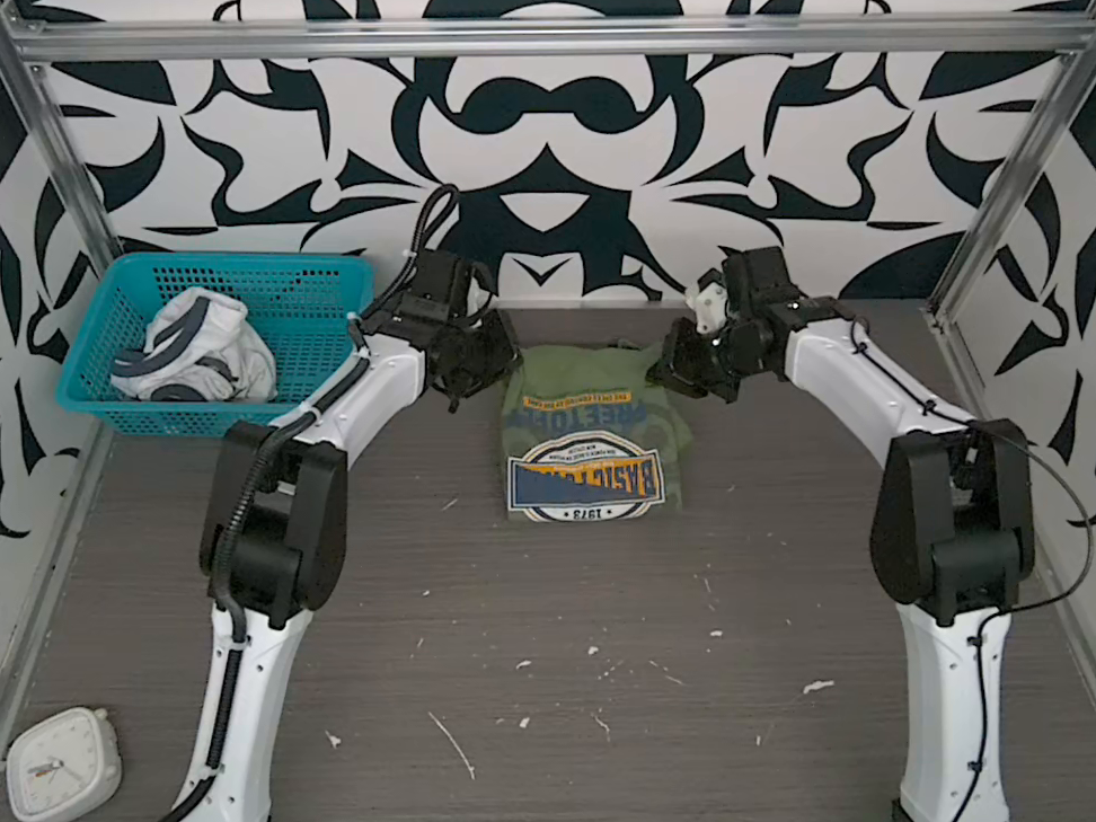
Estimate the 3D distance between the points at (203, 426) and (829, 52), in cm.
87.1
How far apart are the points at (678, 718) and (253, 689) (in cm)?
44.6
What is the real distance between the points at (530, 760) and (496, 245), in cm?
67.4
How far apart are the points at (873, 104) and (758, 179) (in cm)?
16.1
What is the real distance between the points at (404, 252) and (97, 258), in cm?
41.7
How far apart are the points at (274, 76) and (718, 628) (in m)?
0.810
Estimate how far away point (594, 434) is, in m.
1.021
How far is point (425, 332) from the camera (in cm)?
79.1
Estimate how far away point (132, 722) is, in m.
0.862
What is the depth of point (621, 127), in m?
1.065
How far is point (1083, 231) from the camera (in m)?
0.988
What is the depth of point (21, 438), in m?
1.010
